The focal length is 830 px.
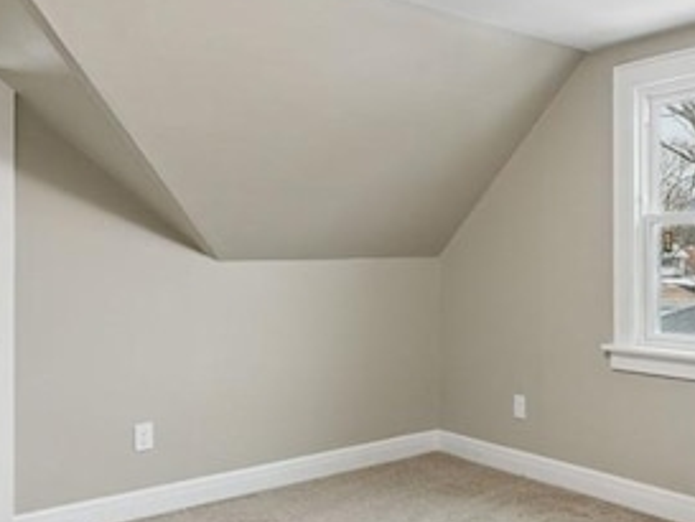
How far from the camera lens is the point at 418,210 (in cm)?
458

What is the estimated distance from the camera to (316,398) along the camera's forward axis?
15.2 feet

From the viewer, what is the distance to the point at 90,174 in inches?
157

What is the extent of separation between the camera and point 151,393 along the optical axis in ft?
13.7

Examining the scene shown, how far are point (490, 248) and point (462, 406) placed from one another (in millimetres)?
974

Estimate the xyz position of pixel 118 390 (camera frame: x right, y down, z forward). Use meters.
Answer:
(-1.01, 0.60, 4.08)

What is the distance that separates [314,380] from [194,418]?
0.68 metres

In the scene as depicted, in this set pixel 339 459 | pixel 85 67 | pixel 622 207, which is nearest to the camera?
pixel 85 67

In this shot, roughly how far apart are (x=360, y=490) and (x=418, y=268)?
1.39 m

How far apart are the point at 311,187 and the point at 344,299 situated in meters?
0.90

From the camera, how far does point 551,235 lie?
4266 mm

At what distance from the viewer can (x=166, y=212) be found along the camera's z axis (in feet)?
13.2

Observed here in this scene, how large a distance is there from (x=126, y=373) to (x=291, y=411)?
895 millimetres

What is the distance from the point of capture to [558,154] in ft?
13.8

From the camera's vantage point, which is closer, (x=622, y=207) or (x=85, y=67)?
(x=85, y=67)

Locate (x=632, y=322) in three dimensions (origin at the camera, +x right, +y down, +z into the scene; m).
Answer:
(1.37, 0.30, 3.81)

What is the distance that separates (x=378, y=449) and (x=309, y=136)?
6.43ft

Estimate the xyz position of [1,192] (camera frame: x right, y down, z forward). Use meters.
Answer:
(-1.39, -0.28, 3.78)

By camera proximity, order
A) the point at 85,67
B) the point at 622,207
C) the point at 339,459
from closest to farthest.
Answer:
the point at 85,67 → the point at 622,207 → the point at 339,459

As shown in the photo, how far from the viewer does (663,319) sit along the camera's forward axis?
376cm

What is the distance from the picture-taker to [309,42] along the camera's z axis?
131 inches

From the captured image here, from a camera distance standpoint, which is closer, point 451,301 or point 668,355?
point 668,355

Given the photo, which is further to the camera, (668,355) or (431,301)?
(431,301)
